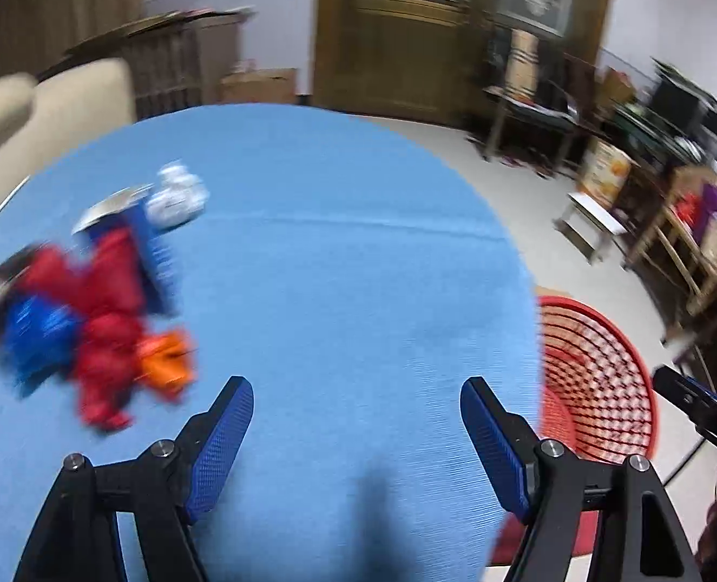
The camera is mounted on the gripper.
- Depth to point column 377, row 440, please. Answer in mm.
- 184 millimeters
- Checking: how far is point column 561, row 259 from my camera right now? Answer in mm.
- 1354 millimeters
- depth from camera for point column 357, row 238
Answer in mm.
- 310 millimeters
